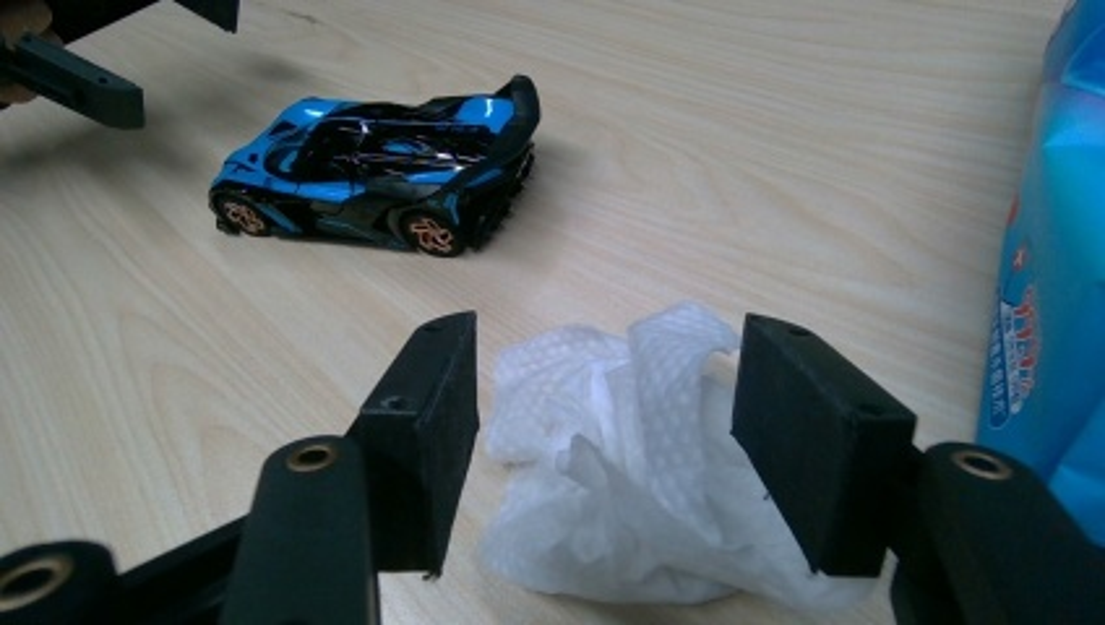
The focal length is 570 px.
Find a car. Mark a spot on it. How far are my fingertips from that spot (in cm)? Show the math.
Where the fingertips would meet: pixel (596, 345), depth ≈ 11.2 cm
Car: pixel (376, 162), depth ≈ 20.8 cm
Ahead = object depth − fingertip depth = 20.8 − 11.2 = 9.6 cm
Right of the fingertips ≈ -7.3 cm
Down from the fingertips ≈ -6.2 cm
Total distance = √(ahead² + right² + down²) = √(9.6² + (-7.3)² + (-6.2)²) = 13.6 cm
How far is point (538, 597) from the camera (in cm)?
11.4
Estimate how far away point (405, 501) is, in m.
0.070
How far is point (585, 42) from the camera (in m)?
0.293
